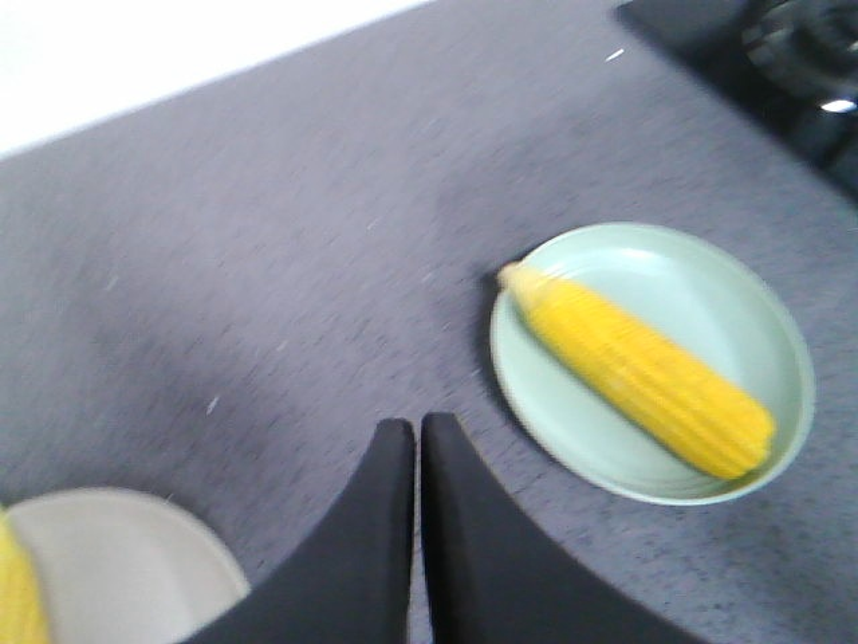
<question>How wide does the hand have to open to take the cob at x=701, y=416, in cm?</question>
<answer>4.9 cm</answer>
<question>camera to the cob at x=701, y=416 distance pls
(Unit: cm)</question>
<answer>36.6 cm</answer>
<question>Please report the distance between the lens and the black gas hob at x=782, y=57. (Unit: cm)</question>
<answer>61.4 cm</answer>
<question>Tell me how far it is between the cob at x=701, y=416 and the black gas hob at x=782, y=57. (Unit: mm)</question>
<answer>418 mm</answer>
